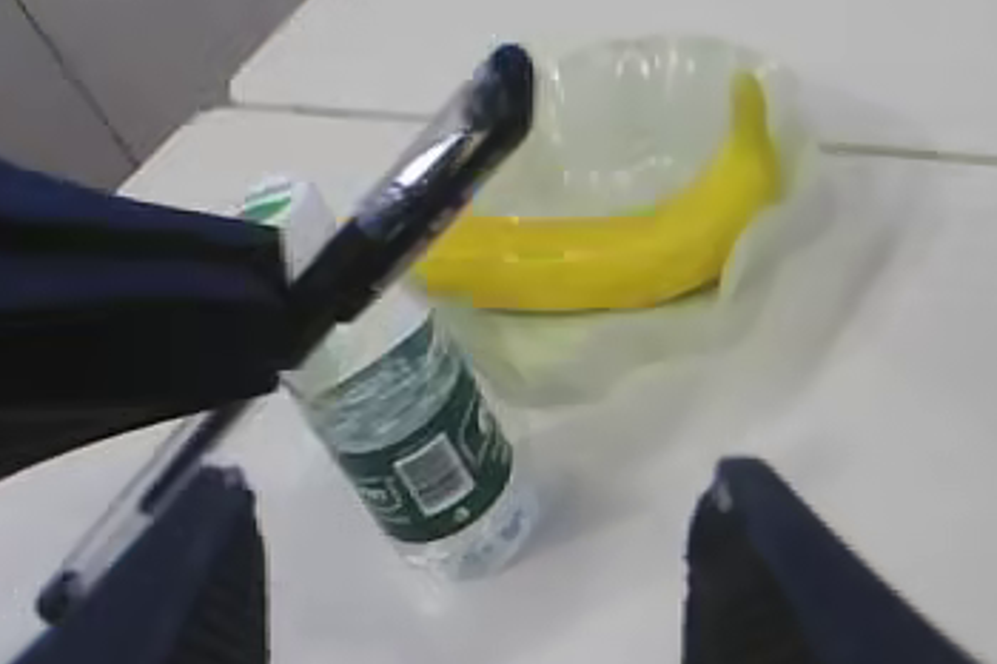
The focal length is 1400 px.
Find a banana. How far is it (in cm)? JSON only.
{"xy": [659, 255], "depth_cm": 59.5}
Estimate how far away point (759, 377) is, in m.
0.562
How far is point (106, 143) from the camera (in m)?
1.588
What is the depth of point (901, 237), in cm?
58.8
